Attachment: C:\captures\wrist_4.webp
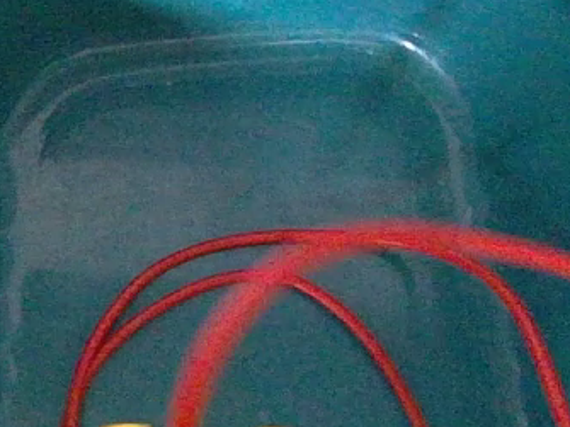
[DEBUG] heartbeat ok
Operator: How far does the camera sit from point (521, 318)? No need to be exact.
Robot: roughly 0.18 m
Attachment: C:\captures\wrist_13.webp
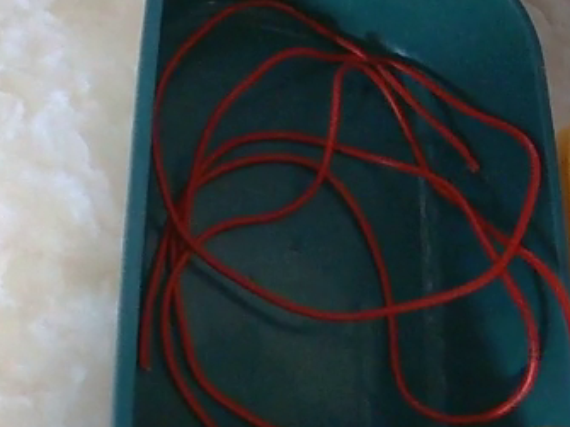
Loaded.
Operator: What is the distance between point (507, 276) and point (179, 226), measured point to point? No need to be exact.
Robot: roughly 0.13 m
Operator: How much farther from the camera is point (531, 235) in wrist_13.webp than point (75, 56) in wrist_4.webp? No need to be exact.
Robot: 0.09 m
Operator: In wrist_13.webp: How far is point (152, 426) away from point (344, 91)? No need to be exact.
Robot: roughly 0.18 m
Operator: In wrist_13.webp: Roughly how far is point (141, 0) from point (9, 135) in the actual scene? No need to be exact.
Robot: roughly 0.09 m
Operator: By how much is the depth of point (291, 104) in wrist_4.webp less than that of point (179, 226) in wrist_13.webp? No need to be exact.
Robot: 0.07 m
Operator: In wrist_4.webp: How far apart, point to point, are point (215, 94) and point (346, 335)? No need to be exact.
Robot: roughly 0.08 m
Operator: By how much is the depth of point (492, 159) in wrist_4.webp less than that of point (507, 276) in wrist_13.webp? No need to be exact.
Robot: 0.08 m
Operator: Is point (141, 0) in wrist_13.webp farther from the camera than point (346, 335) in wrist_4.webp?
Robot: yes
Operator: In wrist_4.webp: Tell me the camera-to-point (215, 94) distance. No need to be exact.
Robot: roughly 0.19 m
